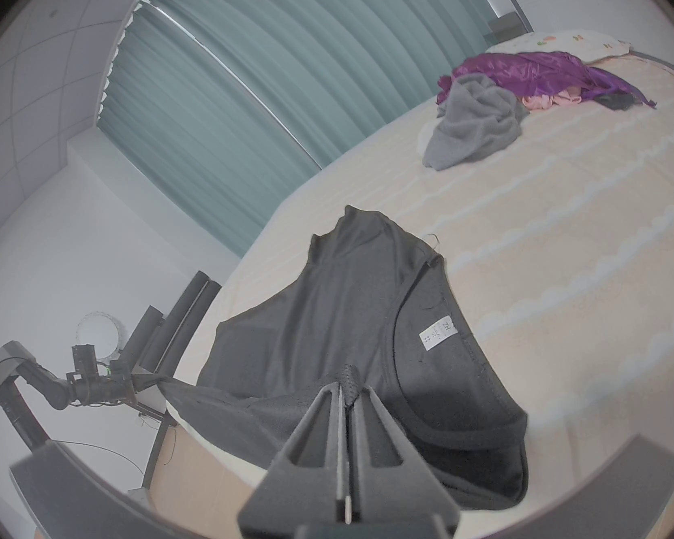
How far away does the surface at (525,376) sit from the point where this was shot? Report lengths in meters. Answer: ~0.102 m.
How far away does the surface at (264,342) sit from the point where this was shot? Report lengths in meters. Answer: ~0.346 m.
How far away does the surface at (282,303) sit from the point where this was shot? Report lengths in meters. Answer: ~0.399 m.
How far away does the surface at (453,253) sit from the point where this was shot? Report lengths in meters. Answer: ~0.212 m.
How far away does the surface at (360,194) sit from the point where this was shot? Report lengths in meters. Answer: ~0.510 m.
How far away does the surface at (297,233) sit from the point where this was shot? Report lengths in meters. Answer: ~0.646 m.
